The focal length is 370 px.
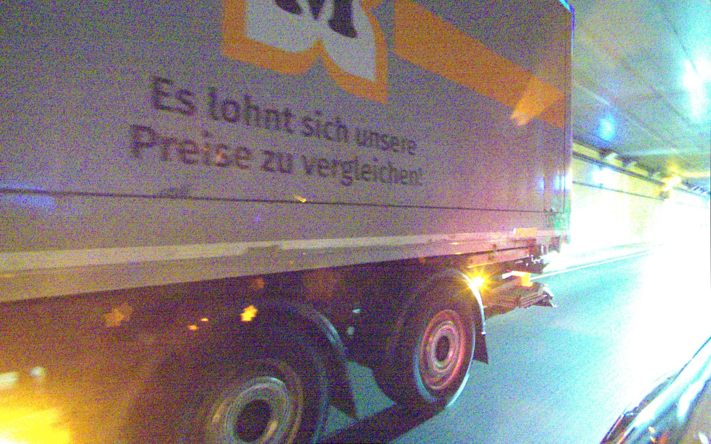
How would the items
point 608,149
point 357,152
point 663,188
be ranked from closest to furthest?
1. point 357,152
2. point 608,149
3. point 663,188

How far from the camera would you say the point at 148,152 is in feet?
4.67

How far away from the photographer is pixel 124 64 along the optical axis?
4.36 feet

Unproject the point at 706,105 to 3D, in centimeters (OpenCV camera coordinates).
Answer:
(1025, -311, 1058)

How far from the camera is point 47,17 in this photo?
1.20m

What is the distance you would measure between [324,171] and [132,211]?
0.94 metres

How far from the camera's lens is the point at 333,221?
192cm

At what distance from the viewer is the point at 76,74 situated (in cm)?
125

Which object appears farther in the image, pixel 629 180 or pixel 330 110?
pixel 629 180

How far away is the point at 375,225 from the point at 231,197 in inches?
38.5

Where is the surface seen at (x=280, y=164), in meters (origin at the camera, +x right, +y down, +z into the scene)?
(-0.35, -0.26, 1.83)

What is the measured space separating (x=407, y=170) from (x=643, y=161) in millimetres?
24809

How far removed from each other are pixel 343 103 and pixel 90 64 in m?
1.08

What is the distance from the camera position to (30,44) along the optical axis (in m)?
1.20

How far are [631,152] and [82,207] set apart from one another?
22.6m

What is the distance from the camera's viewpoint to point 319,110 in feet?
6.09

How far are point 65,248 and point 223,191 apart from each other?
0.58 m

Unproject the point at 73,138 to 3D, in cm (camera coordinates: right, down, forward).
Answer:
(-94, -26, 125)

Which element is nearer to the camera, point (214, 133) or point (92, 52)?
point (92, 52)

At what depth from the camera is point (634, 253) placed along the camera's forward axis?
16.1m

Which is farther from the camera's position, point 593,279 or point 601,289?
point 593,279

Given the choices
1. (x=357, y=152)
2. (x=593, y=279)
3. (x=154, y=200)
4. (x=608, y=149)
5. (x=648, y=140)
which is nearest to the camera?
(x=154, y=200)

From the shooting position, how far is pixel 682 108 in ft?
35.8
